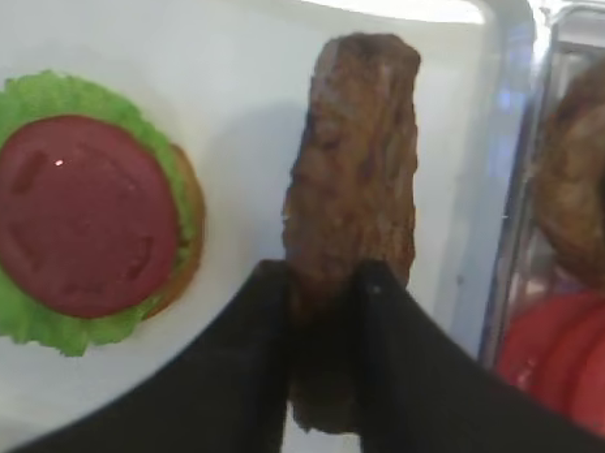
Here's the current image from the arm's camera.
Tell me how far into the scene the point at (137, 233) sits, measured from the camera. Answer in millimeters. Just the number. 257
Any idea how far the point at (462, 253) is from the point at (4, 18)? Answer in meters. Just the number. 0.226
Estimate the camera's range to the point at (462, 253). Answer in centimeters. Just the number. 27.0
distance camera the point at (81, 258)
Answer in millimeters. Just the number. 264
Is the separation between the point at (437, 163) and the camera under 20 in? Yes
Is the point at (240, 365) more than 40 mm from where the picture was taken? Yes
